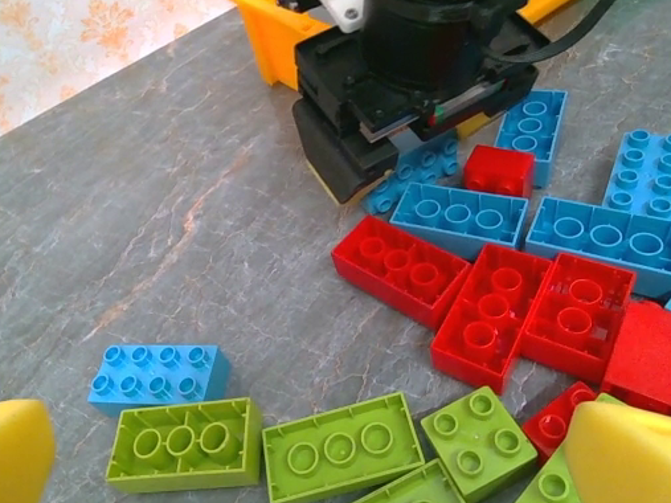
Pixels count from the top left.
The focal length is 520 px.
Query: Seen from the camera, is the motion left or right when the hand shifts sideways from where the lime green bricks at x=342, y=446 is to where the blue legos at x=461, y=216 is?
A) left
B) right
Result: B
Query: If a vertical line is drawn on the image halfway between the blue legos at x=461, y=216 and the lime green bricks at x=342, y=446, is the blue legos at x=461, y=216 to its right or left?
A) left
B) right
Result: B
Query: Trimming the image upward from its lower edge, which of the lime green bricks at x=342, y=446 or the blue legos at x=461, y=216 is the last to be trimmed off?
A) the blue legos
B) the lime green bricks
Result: A
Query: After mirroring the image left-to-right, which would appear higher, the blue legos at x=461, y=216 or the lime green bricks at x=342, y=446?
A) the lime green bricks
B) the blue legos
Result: B
